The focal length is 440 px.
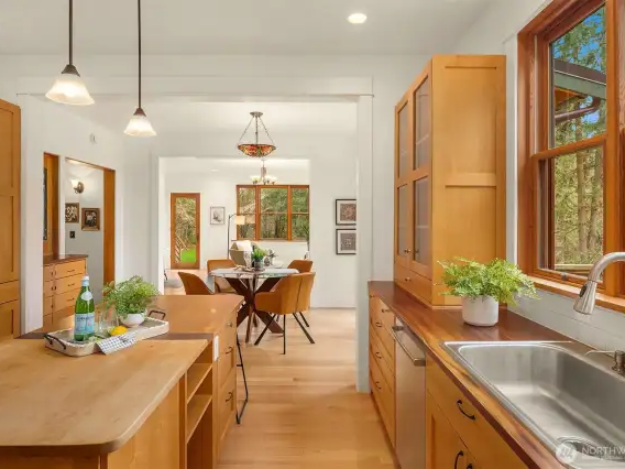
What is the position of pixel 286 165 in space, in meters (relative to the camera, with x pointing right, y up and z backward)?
(-0.61, 1.60, -10.13)

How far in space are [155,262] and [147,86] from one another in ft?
10.5

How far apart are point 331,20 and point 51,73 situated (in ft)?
7.67

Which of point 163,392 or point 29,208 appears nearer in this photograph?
point 163,392

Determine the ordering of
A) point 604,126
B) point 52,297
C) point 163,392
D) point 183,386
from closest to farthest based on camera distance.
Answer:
point 163,392
point 183,386
point 604,126
point 52,297

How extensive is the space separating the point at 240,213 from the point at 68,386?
1019 cm

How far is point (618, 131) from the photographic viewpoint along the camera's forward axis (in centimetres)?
173

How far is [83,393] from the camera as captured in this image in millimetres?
1220

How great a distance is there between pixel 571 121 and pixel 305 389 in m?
2.64

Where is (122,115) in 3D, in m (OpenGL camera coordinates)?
(-2.37, 1.49, -5.39)

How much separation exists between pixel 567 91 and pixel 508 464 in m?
1.86

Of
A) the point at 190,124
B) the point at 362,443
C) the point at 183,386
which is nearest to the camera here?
the point at 183,386

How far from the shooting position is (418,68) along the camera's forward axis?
3.60m

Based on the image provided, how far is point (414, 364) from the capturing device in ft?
6.27

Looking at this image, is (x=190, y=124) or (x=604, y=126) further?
(x=190, y=124)

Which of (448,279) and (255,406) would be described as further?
(255,406)

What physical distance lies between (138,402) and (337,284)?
589cm

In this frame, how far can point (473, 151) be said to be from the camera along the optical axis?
2.52m

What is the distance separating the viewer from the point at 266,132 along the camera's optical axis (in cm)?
622

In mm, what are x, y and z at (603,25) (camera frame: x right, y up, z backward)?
(1241, 889, -1882)

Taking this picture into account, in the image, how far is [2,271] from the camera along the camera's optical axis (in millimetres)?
3346

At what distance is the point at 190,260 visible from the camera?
11778 mm

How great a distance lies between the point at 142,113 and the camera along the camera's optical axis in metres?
2.67
